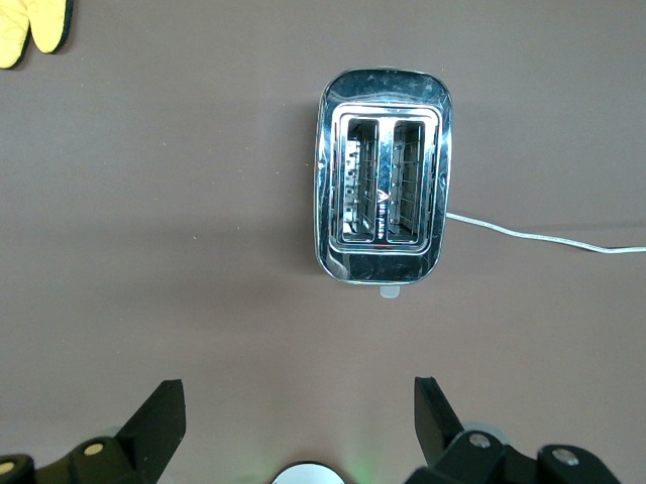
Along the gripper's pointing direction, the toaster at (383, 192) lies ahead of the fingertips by 298 millimeters.
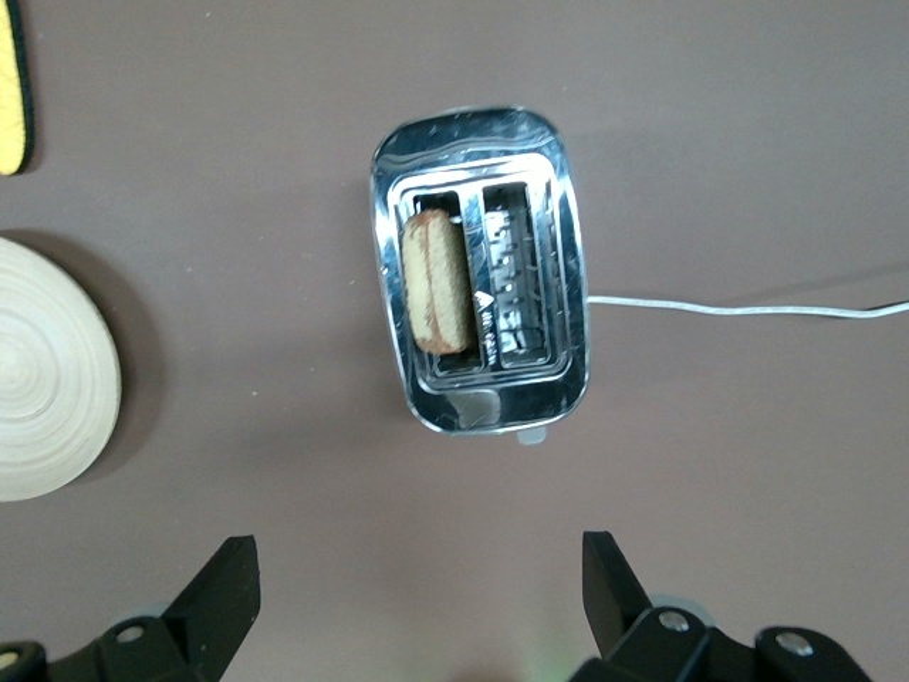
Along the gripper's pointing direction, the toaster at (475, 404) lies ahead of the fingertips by 272 millimeters.
